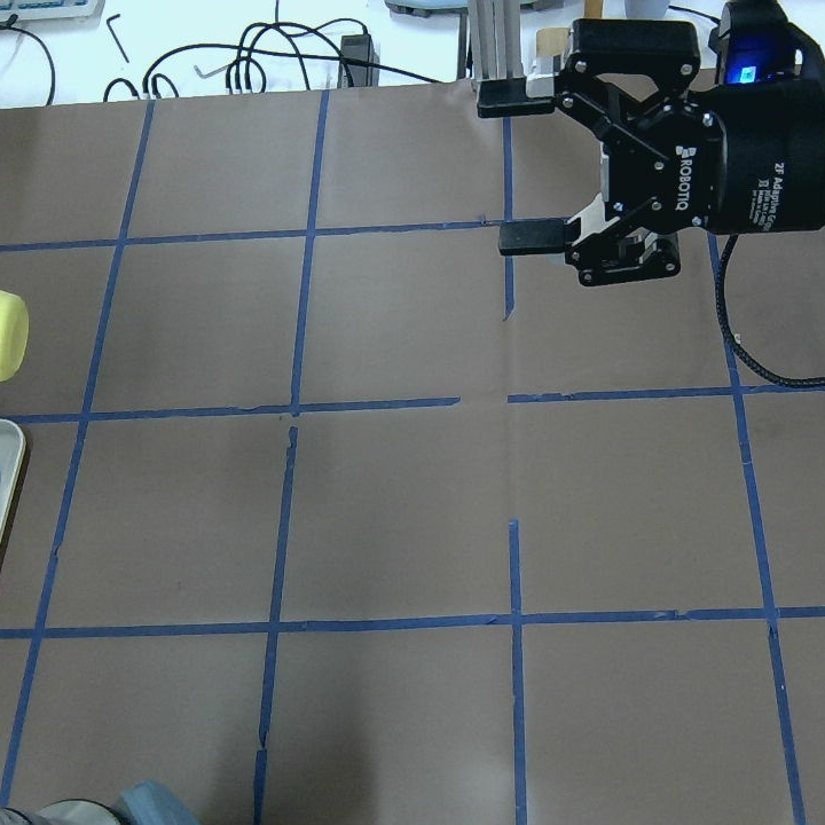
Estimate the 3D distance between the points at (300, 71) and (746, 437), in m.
0.836
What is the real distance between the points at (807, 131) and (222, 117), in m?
0.918
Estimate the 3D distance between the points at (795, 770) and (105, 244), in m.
0.967
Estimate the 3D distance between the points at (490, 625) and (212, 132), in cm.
75.7
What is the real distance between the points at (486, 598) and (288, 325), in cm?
39.7
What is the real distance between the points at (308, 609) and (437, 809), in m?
0.224
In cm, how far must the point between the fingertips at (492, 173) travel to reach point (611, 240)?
7.5
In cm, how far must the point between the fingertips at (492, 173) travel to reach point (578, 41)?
8.8
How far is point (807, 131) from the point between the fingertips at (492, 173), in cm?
15.8
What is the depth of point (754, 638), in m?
0.768
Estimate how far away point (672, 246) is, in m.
0.459
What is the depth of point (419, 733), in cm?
74.6
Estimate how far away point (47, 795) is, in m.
0.743
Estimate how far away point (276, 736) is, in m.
0.751
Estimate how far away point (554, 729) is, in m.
0.741
